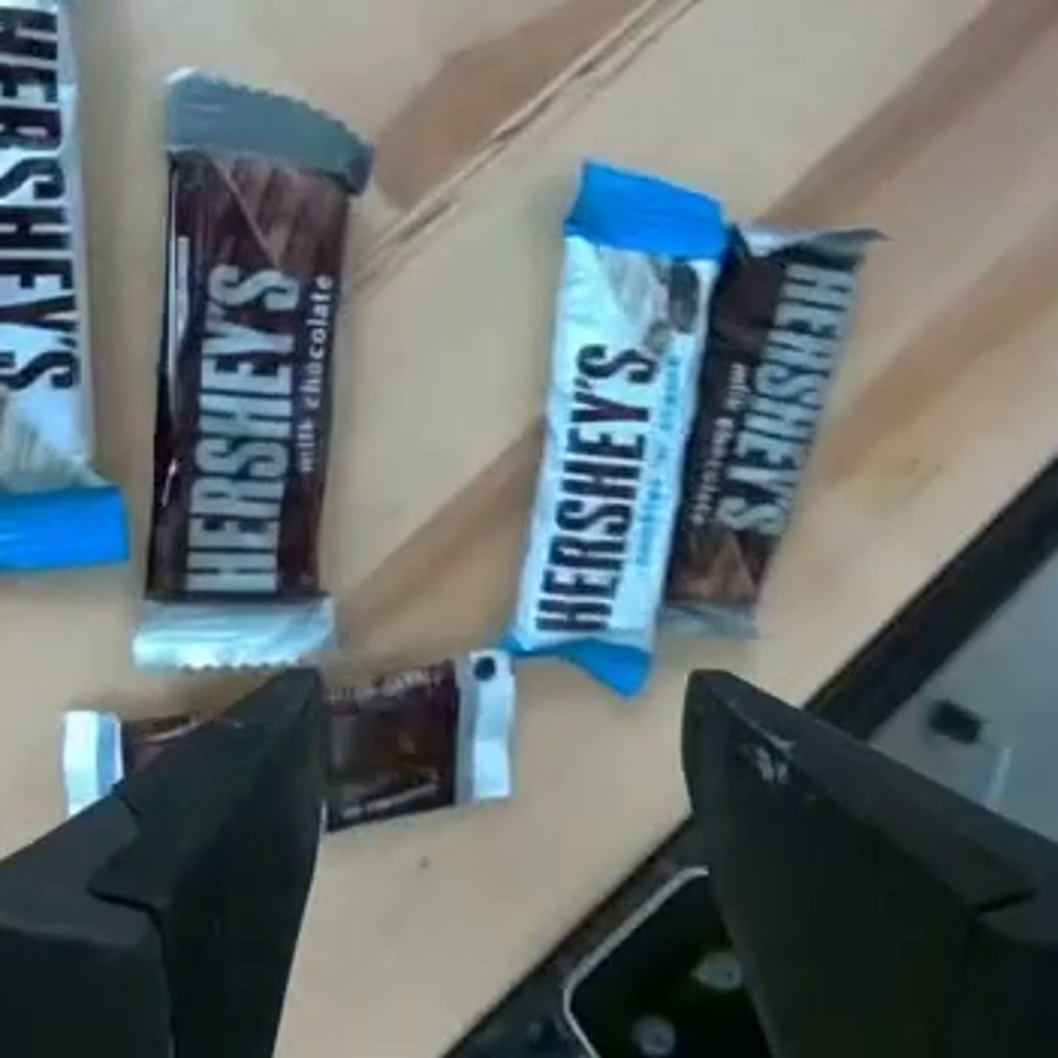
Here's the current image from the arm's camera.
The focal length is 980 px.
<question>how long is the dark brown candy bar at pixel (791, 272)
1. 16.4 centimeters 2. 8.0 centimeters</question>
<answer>2</answer>
